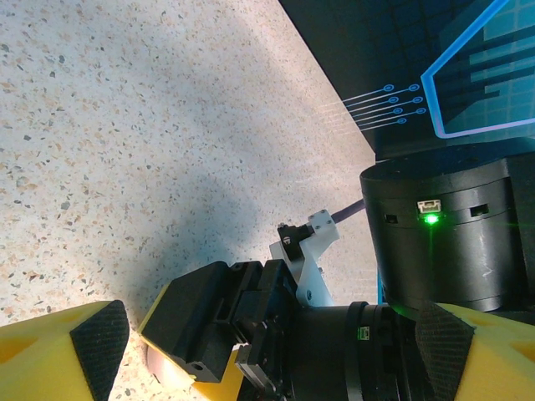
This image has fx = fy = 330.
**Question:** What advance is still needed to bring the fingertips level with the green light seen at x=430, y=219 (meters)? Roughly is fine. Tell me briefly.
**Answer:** 0.03 m more.

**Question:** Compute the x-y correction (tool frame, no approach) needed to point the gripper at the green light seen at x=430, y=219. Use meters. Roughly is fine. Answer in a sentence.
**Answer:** I'd say 0.05 m right and 0.02 m up.

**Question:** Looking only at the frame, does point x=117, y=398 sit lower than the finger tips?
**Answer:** Yes.

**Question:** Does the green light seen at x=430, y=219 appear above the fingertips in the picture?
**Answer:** Yes.

